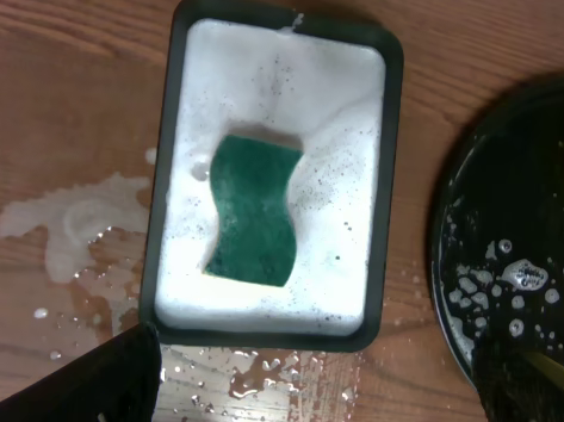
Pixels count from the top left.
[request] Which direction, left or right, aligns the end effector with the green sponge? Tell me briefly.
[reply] My answer: left.
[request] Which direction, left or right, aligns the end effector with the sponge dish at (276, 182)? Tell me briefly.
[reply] My answer: left.
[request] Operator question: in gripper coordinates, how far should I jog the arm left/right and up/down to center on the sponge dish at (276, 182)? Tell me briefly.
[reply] You'd move 3.4 centimetres left and 4.7 centimetres down.
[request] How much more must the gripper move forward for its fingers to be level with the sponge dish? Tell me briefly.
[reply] The sponge dish: 21.8 centimetres.
